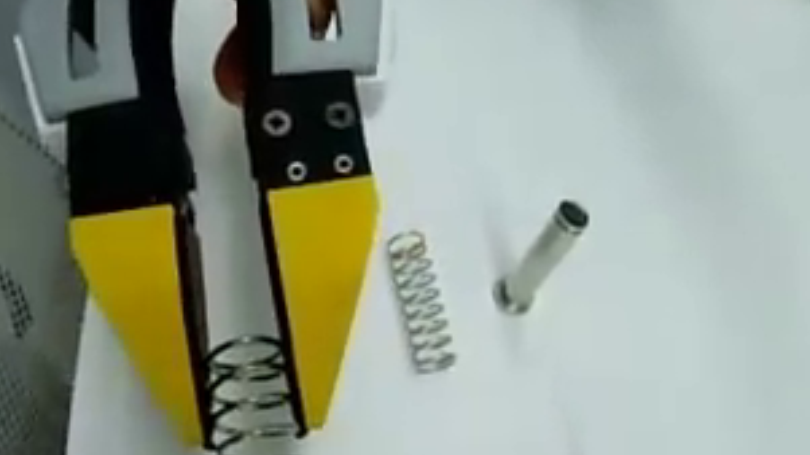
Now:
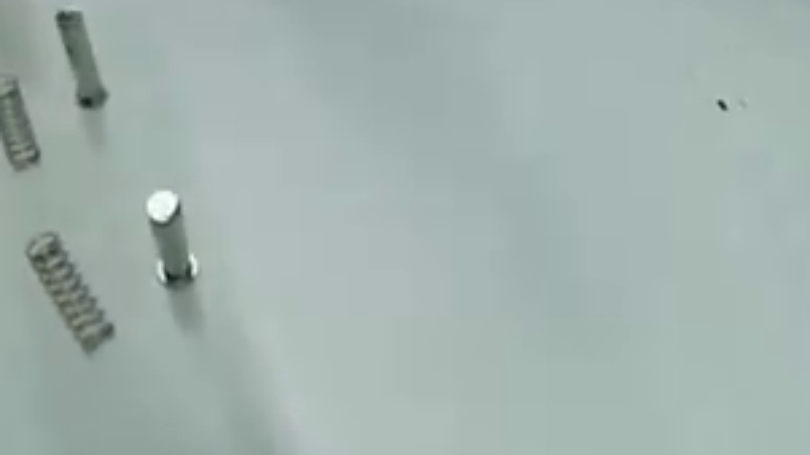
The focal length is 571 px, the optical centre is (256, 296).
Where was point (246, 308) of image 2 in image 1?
out of view
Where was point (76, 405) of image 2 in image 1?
out of view
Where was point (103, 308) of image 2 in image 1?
out of view
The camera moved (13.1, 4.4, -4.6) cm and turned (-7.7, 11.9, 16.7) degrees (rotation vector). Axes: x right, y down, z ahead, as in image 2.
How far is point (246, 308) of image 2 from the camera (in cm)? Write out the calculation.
In image 1: out of view, so can't triangulate
Estimated depth: about 23.1 cm
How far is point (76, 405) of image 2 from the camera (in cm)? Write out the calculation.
In image 1: out of view, so can't triangulate
Estimated depth: about 21.5 cm
